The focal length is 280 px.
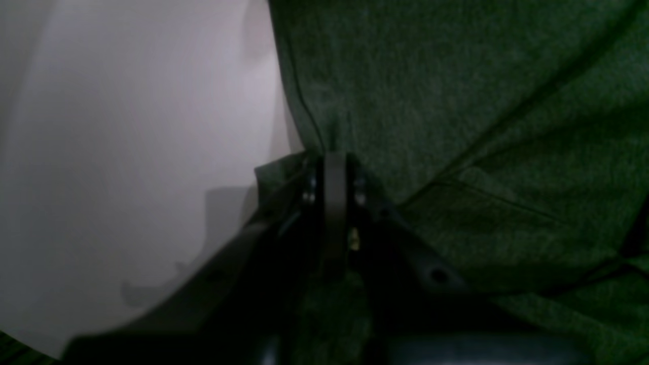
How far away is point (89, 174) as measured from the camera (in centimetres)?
16.9

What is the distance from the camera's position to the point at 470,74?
128 millimetres

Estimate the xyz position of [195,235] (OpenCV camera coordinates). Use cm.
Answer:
(-7.9, 3.0, 16.3)

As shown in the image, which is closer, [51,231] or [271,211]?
[271,211]

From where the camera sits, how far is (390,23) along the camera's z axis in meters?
0.129

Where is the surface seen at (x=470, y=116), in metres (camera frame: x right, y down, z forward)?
(0.065, -0.032, 0.127)

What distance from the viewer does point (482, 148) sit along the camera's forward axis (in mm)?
128

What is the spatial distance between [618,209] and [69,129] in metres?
0.299

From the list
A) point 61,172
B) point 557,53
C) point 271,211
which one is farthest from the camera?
point 61,172

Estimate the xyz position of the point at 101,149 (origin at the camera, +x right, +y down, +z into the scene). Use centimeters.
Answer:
(-13.8, -2.1, 16.5)

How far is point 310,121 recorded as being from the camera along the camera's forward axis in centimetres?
13.3

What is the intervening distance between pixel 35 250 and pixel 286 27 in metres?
0.223

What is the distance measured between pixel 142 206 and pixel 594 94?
0.240 m

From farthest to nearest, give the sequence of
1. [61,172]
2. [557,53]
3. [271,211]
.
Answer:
[61,172], [557,53], [271,211]

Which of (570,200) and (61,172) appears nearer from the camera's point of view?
(570,200)

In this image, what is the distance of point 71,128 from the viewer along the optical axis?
0.546 ft

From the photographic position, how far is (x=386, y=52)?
0.129 m

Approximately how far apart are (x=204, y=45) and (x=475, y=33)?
13.5 cm

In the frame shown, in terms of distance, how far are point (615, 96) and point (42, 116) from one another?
308 mm

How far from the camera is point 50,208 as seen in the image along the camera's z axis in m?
0.177

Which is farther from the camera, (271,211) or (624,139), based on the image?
(624,139)

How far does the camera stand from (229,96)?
14.6 centimetres

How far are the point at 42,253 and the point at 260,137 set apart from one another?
17.8 centimetres
